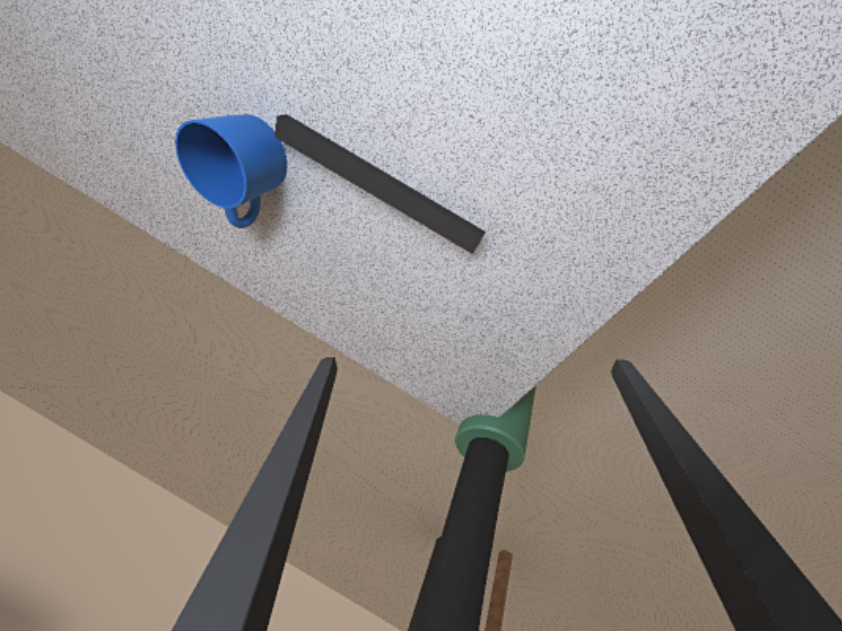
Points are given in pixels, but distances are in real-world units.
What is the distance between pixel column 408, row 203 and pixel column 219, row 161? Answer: 19.4 cm.
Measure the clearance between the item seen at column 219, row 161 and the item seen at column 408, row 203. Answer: 0.7 cm.
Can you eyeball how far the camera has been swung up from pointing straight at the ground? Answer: 40 deg.
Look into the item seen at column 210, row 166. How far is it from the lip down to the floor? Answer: 5.2 cm.
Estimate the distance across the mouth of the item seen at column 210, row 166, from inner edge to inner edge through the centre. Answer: 6.6 cm.
